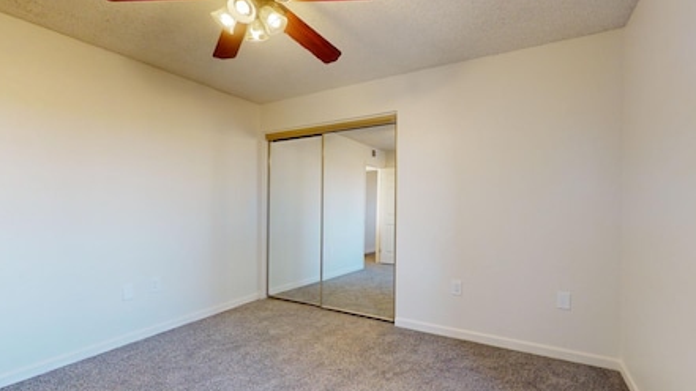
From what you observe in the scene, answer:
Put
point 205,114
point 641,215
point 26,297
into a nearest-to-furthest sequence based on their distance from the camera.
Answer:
point 641,215
point 26,297
point 205,114

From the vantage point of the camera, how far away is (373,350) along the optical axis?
2647 millimetres

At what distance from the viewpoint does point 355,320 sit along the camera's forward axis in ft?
10.9

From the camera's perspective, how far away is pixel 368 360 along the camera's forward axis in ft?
8.17

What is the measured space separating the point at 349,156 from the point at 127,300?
280 cm

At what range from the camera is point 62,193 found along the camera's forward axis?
2524 millimetres

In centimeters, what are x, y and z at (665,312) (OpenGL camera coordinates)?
(150, -55, -154)

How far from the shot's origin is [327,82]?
344 cm

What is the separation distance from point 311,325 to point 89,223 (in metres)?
1.99

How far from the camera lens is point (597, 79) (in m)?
2.36

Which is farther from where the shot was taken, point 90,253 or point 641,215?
point 90,253

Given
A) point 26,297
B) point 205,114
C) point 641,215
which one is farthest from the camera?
point 205,114

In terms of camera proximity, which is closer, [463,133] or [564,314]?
[564,314]

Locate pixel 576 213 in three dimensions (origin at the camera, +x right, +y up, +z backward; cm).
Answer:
(167, -14, -243)

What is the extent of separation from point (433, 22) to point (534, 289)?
2078mm

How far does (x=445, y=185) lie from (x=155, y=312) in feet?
9.13

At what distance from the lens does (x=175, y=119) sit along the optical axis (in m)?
3.25

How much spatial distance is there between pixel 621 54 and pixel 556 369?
220cm

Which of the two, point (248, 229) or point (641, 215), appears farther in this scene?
point (248, 229)

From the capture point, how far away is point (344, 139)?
427cm

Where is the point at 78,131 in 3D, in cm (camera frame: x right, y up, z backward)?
(-197, 46, -261)

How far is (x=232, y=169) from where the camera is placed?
3.80 meters

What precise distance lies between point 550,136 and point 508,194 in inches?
20.4
